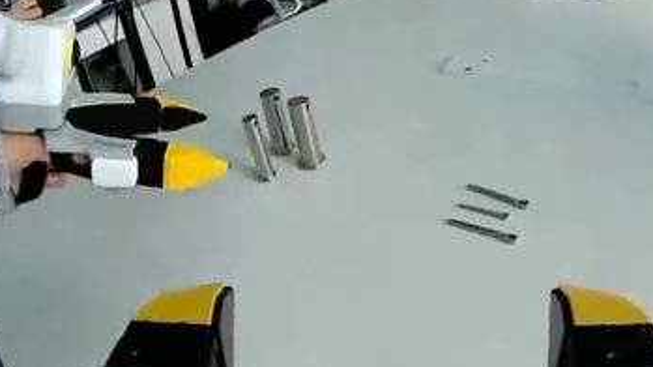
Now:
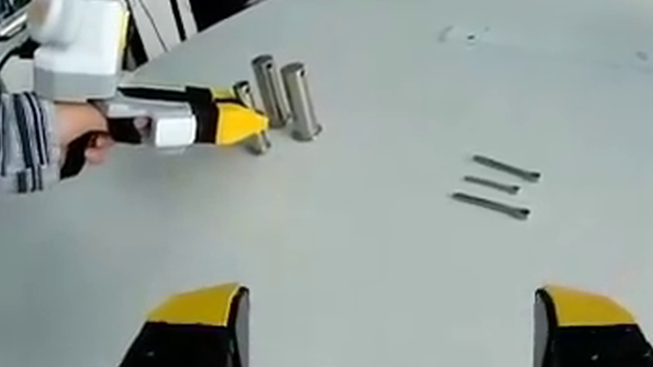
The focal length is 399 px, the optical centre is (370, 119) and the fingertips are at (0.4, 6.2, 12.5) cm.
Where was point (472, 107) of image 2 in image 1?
[467, 138]
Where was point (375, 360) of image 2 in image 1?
out of view
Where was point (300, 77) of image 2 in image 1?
[305, 109]
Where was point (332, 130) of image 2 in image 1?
[334, 159]
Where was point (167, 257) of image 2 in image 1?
[173, 275]
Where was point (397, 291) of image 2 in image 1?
[394, 309]
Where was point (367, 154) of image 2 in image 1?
[367, 182]
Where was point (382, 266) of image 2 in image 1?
[380, 286]
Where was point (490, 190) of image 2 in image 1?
[481, 217]
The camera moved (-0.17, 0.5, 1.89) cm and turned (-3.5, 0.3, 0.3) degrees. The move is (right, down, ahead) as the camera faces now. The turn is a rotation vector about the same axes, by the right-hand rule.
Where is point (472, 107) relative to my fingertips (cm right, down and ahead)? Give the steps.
In image 1: (467, 138)
Lens distortion: small
Corrected for the turn = (467, 138) rotated by (3.5, -0.3, -0.3) degrees = (465, 113)
Shift in x = 465 - 472 = -7 px, too small to triangulate
Depth by eye ≈ 35.3 cm
Right of the camera ≈ 9.3 cm
Down from the camera ≈ -1.0 cm
Offset = (right, down, depth) - fingertips = (9.3, -1.0, 35.3) - (0.4, 6.2, 12.5) = (8.9, -7.2, 22.8) cm
Would the fingertips close on that exact spot? no
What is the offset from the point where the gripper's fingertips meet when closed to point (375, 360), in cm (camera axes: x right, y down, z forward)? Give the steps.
In image 1: out of view, so can't triangulate
Depth by eye ≈ 17.0 cm
Right of the camera ≈ 0.2 cm
Down from the camera ≈ 11.9 cm
Offset = (right, down, depth) - fingertips = (0.2, 11.9, 17.0) - (0.4, 6.2, 12.5) = (-0.2, 5.7, 4.5) cm
Would the fingertips close on that exact spot? no
